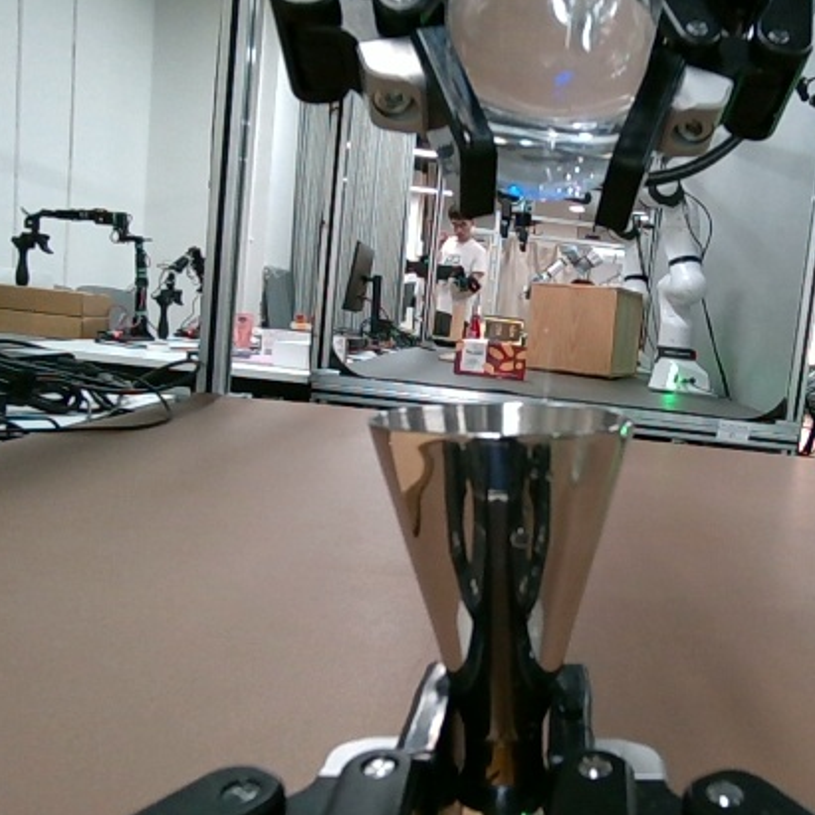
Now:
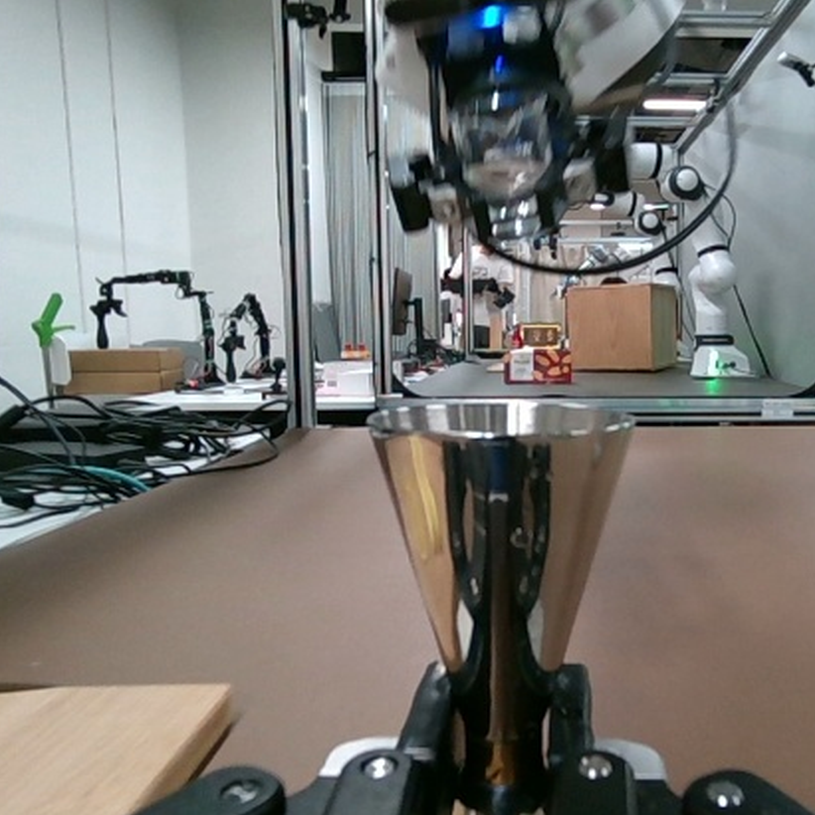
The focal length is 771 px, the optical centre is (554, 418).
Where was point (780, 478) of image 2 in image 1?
[728, 509]
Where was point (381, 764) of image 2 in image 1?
on the gripper
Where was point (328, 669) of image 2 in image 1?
[75, 724]
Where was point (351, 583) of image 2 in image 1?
[176, 592]
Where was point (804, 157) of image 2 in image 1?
[788, 177]
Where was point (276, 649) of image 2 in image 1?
[19, 684]
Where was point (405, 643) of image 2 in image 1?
[207, 690]
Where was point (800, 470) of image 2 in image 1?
[751, 502]
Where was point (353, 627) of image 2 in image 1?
[147, 658]
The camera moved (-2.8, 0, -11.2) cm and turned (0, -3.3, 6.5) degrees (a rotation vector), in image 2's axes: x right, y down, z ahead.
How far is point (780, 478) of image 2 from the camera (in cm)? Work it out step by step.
Same point in image 1: (728, 509)
Lens distortion: small
Corrected for the turn = (728, 509) rotated by (0, 3.3, -6.5) degrees = (785, 487)
Shift in y = 487 − 478 = 9 px, too small to triangulate
Depth ≈ 90.2 cm
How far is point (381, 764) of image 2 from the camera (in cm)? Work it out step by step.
Same point in image 1: it moves with the camera, so can't triangulate
Depth ≈ 11.8 cm
